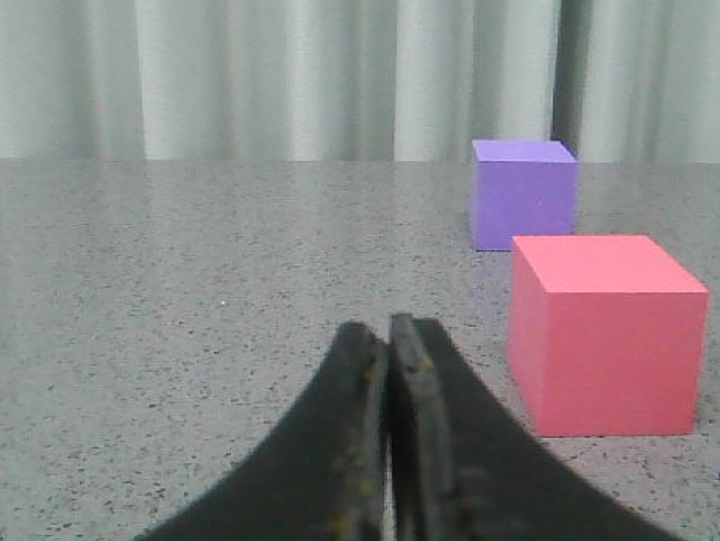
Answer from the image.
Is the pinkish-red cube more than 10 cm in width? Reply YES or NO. NO
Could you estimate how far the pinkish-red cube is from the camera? roughly 28.3 cm
